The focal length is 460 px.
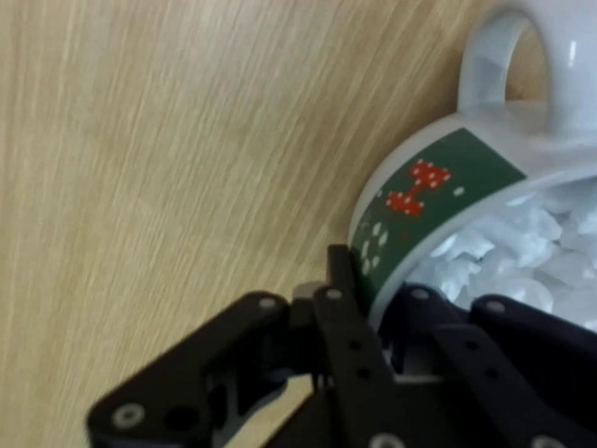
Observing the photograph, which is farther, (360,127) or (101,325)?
(101,325)

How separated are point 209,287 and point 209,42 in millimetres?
129

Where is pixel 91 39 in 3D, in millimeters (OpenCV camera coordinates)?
(-87, -77, 186)

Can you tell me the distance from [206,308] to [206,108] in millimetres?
117

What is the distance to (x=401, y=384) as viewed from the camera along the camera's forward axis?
0.096m

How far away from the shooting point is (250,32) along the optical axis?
0.182m

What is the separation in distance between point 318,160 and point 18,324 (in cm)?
21.6

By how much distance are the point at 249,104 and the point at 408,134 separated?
0.070m

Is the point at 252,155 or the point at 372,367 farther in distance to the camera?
the point at 252,155

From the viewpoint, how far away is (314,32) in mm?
181

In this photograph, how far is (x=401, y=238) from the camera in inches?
4.93

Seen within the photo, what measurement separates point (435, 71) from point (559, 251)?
3.24 inches

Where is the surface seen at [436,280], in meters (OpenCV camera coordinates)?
(0.050, 0.021, 0.170)

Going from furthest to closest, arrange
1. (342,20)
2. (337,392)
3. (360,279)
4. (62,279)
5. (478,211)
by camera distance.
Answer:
(62,279), (342,20), (360,279), (478,211), (337,392)

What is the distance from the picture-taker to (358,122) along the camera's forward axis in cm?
19.9

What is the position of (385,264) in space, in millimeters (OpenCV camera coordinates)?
(24, 11, 128)

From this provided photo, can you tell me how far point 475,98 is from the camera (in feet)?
0.559

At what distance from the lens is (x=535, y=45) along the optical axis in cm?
18.1

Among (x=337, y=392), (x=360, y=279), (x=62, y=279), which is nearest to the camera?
(x=337, y=392)

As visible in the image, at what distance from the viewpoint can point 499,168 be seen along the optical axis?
11.6 cm

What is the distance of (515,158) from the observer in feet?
0.382

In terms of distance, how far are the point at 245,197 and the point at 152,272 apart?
73 mm
